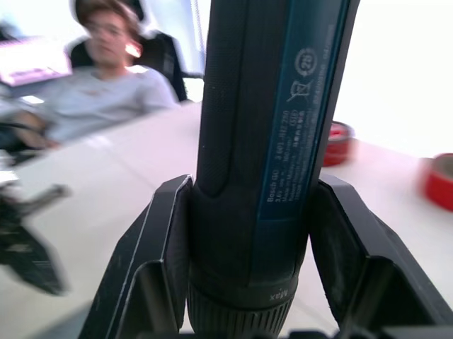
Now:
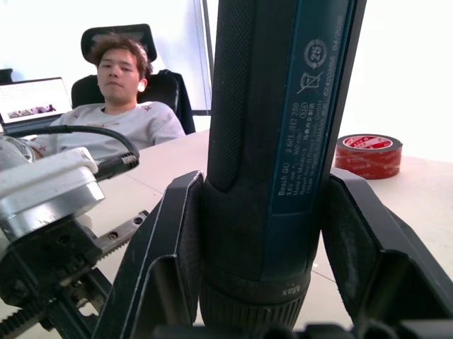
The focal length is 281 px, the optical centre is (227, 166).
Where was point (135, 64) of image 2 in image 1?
[124, 27]
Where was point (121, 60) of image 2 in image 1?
[108, 23]
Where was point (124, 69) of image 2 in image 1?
[112, 32]
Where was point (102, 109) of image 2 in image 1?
[94, 74]
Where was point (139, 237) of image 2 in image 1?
on the gripper
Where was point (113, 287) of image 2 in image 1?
on the gripper
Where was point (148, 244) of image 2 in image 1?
on the gripper
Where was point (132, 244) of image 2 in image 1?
on the gripper
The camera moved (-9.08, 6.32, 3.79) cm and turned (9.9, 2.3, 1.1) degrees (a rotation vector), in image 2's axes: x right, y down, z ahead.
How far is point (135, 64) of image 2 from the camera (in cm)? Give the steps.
In image 1: (124, 27)
Lens distortion: small
Corrected for the turn = (124, 27) rotated by (-9.9, -2.3, -1.1) degrees = (116, 84)
Shift in y = 84 - 64 = 20 px
Pixels from centre = 84 - 166 = -82 px
Depth = (focal length * move down - pixels from centre * move ahead) / shift = (281 * 6.32 - (-82) * 3.79) / 20 = (1775.92 - (-310.78)) / 20 = 2086.7 / 20 = 104.3 cm
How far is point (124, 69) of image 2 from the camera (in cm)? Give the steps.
In image 1: (112, 32)
Lens distortion: small
Corrected for the turn = (112, 32) rotated by (-9.9, -2.3, -1.1) degrees = (104, 88)
Shift in x = 104 - 124 = -20 px
Pixels from centre = 104 - 227 = -123 px
Depth = (focal length * move right - pixels from centre * move ahead) / shift = (281 * (-9.08) - (-123) * 3.79) / (-20) = (-2551.48 - (-466.17)) / (-20) = -2085.31 / (-20) = 104.3 cm
